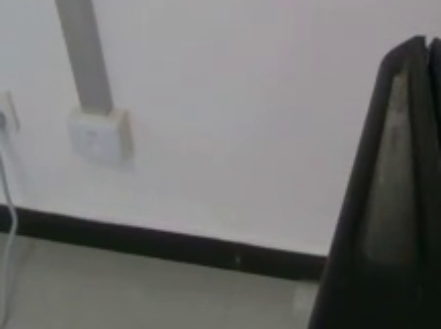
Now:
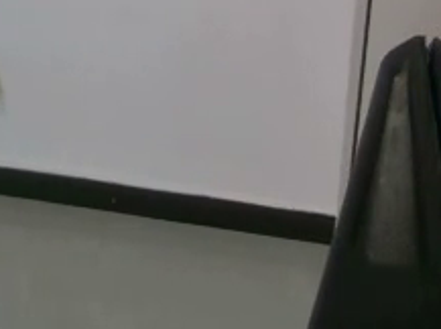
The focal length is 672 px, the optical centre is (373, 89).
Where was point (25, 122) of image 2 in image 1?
[157, 181]
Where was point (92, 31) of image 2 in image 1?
[247, 92]
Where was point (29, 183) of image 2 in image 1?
[152, 241]
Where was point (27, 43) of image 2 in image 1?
[172, 103]
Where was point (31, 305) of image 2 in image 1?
out of view
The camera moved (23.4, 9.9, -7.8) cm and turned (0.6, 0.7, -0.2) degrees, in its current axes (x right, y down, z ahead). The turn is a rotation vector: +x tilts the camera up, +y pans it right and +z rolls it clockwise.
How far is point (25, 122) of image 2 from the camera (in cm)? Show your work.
Match in image 1: (157, 181)
Lens distortion: small
Corrected for the turn = (157, 181) rotated by (-0.6, -0.7, 0.2) degrees = (147, 188)
Disparity in x = 147 − 25 = 122 px
Pixels from centre = 147 − 373 = -226 px
Depth = (focal length × move right − pixels from centre × move ahead) ÷ disparity = (672 × 23.4 − (-226) × (-7.8)) ÷ 122 = (15724.8 − 1762.8) ÷ 122 = 13962 ÷ 122 = 114.4 cm
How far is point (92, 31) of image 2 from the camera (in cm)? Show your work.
Match in image 1: (247, 92)
Lens distortion: small
Corrected for the turn = (247, 92) rotated by (-0.6, -0.7, 0.2) degrees = (238, 99)
Disparity in x = 238 − 92 = 146 px
Pixels from centre = 238 − 373 = -135 px
Depth = (focal length × move right − pixels from centre × move ahead) ÷ disparity = (672 × 23.4 − (-135) × (-7.8)) ÷ 146 = (15724.8 − 1053) ÷ 146 = 14671.8 ÷ 146 = 100.5 cm
